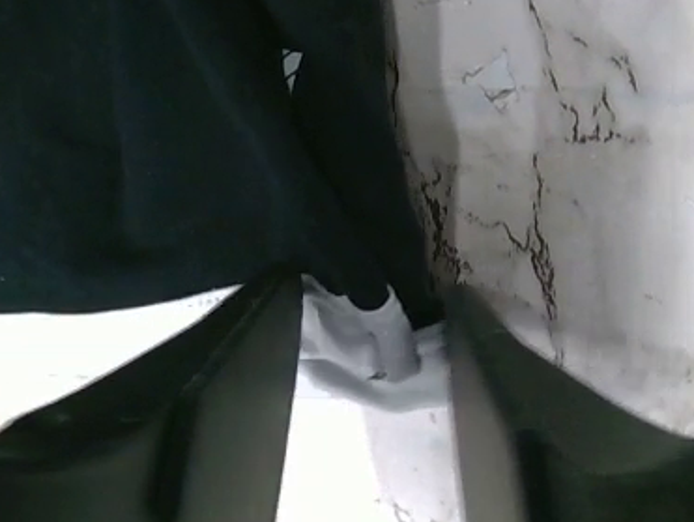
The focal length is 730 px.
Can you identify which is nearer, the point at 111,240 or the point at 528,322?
the point at 528,322

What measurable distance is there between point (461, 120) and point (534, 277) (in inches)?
1.35

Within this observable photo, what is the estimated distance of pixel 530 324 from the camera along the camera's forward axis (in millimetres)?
148

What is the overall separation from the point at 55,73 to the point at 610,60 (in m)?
0.117

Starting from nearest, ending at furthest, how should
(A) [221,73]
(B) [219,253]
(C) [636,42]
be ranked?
(C) [636,42] < (A) [221,73] < (B) [219,253]

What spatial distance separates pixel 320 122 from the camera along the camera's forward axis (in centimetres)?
13.8

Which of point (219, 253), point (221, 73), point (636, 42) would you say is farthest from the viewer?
point (219, 253)

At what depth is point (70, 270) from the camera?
185mm

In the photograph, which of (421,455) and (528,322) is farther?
(421,455)

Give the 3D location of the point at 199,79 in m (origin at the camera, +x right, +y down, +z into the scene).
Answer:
(-0.029, -0.036, 0.144)

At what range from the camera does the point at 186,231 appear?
0.535ft

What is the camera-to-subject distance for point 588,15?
117mm

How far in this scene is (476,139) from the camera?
135mm

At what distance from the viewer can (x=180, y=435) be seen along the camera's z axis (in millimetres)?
75

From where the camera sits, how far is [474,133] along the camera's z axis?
135 mm

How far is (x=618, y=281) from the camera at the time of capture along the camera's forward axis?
0.136 meters

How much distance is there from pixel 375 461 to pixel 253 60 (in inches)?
4.00

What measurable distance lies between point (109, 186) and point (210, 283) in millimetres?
32

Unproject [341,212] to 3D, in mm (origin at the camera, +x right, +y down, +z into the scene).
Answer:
(-1, -9, 141)

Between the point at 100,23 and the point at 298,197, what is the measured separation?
57 millimetres

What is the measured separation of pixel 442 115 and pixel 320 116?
0.075 feet

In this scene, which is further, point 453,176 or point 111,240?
point 111,240

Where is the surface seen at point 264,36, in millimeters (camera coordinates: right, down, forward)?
(-15, -42, 135)
